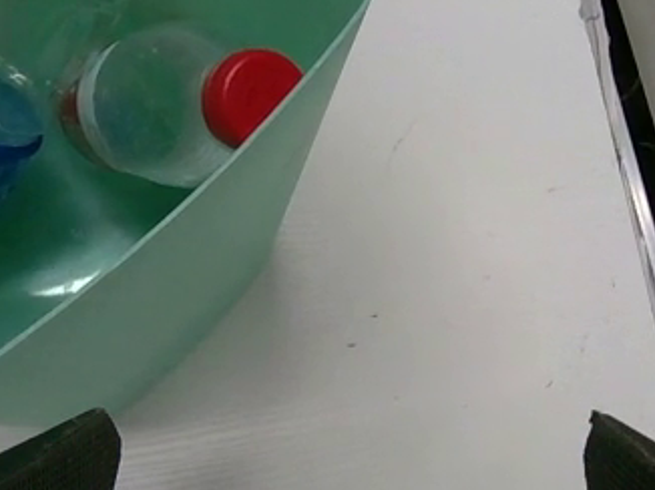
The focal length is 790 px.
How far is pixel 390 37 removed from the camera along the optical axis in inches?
20.08

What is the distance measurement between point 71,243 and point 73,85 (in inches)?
4.47

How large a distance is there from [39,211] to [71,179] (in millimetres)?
24

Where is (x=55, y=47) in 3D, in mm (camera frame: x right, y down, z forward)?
(-118, -85, 363)

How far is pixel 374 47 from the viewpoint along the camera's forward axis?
50.6 centimetres

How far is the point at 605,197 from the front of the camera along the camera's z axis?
1.629ft

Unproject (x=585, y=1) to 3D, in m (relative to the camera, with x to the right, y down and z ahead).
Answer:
(0.175, -0.164, 0.544)

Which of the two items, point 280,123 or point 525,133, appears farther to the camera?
point 525,133

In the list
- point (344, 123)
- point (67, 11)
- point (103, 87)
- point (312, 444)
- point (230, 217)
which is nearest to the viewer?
point (230, 217)

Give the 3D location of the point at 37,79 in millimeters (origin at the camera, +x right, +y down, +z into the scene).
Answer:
(-130, -73, 374)

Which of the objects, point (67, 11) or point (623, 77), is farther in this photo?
point (623, 77)

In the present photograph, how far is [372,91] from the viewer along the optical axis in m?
0.497

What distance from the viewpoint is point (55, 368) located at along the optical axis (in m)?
0.215

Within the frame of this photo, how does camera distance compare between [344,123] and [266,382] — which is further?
[344,123]

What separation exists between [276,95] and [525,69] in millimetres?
309

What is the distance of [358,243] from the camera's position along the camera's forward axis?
467 mm

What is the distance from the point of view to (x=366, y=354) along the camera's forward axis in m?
0.447

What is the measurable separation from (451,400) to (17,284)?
246 millimetres

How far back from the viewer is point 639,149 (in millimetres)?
529

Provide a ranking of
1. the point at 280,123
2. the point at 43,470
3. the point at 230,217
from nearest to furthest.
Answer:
the point at 43,470
the point at 280,123
the point at 230,217

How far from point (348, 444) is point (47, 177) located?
21.9 centimetres

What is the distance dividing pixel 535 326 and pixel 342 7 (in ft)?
0.886

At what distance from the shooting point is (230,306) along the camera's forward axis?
43.0 cm
